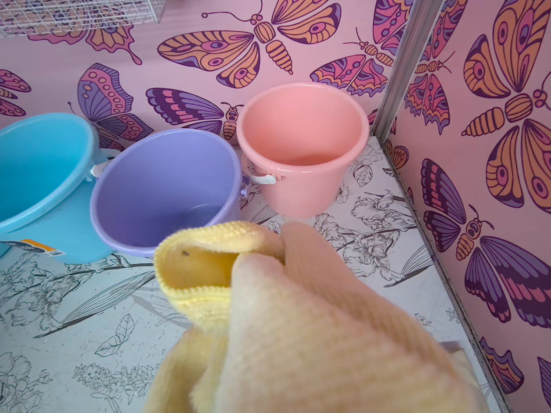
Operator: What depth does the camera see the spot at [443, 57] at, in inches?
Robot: About 16.0 in from the camera.
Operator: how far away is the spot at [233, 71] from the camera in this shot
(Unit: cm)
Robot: Around 49.4 cm.
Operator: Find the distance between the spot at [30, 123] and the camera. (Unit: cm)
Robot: Close to 39.3 cm.
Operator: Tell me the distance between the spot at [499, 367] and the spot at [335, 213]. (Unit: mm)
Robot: I get 350 mm.
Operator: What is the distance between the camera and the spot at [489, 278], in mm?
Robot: Depth: 365 mm.
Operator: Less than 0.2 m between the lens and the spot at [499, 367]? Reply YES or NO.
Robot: NO
